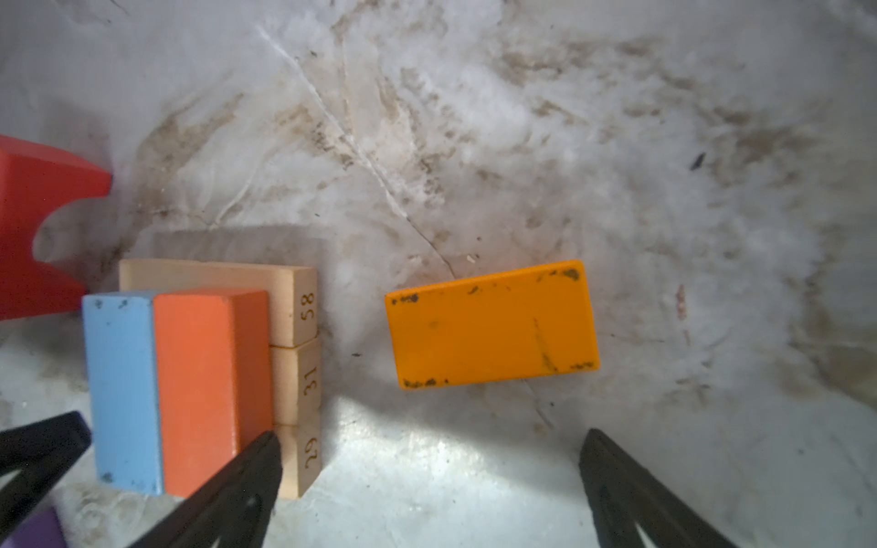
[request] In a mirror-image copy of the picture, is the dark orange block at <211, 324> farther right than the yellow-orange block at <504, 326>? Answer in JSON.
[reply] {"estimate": "yes"}
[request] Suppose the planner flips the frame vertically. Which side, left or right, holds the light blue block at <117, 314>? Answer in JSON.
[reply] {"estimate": "left"}
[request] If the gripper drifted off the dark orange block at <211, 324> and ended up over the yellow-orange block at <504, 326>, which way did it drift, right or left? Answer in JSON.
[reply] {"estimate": "right"}
